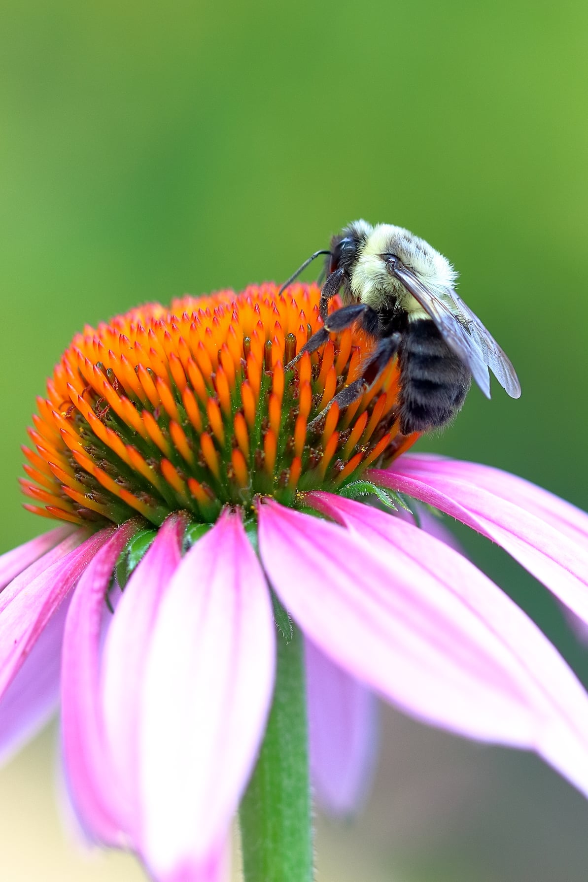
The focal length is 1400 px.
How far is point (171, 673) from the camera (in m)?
0.098
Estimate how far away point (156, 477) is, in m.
0.124
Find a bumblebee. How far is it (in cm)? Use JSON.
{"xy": [408, 323], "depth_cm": 13.3}
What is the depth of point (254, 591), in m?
0.106
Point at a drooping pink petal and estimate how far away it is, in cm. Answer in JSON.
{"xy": [87, 698], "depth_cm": 10.5}
